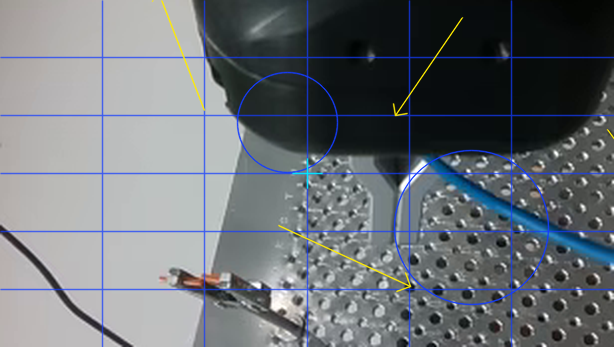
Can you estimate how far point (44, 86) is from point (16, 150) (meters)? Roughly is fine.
Roughly 0.07 metres.
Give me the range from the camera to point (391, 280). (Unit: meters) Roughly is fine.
Somewhere near 0.42 metres.
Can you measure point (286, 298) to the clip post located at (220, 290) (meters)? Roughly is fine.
They're about 0.14 metres apart.
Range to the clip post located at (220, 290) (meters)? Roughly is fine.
Somewhere near 0.31 metres.
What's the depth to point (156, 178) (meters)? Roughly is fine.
About 0.51 metres.
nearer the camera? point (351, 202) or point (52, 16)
Looks like point (351, 202).
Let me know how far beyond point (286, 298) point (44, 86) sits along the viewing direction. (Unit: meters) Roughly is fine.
Roughly 0.15 metres.
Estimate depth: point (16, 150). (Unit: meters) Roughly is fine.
The camera is 0.56 metres from point (16, 150).
